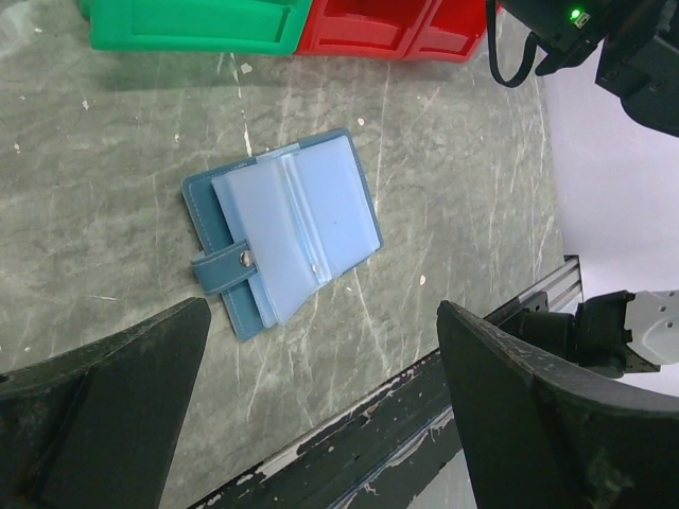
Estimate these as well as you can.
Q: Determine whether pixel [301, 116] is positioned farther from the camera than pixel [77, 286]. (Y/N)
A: Y
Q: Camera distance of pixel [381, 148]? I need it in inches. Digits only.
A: 14.5
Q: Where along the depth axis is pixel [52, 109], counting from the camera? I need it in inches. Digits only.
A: 7.7
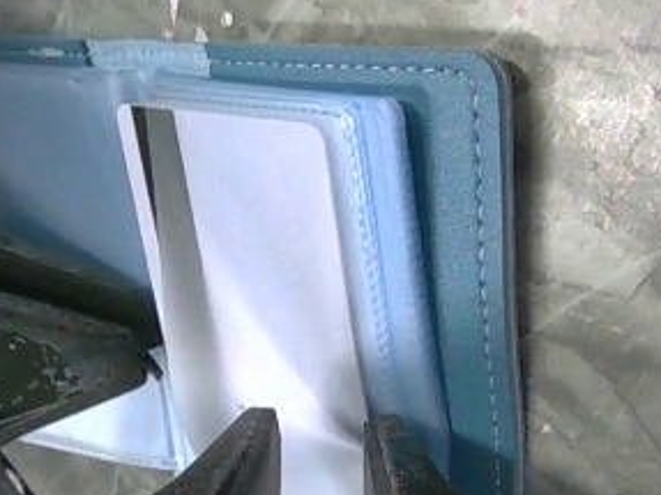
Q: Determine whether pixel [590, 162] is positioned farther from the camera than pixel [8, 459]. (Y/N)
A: N
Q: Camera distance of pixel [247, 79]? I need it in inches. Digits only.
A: 6.0
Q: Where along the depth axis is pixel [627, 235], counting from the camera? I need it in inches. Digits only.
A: 4.5
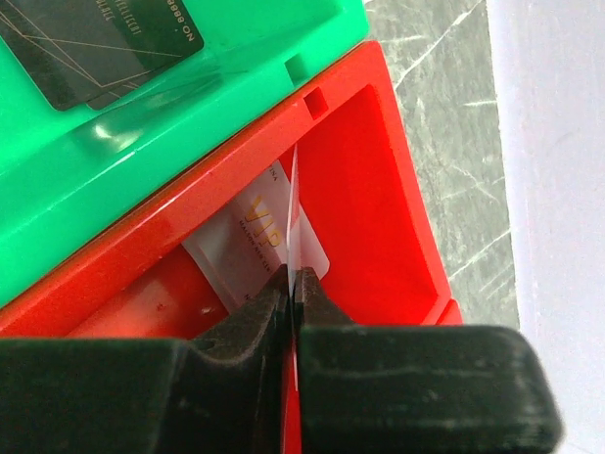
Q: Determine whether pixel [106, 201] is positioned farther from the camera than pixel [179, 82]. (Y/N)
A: N
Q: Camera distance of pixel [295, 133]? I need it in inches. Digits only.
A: 3.9
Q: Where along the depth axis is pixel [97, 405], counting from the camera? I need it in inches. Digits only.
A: 1.2
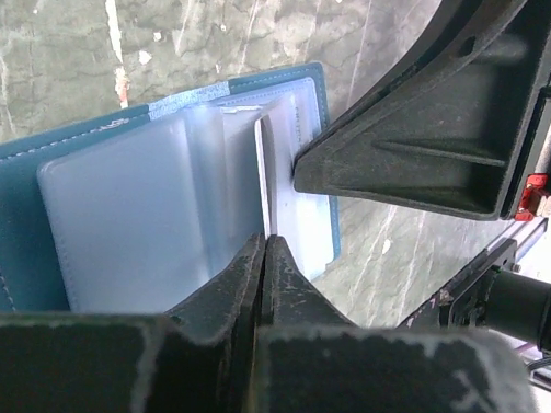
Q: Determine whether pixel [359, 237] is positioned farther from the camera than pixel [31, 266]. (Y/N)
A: Y
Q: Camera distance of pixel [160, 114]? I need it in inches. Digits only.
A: 5.6
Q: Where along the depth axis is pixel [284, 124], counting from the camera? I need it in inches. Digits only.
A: 7.1
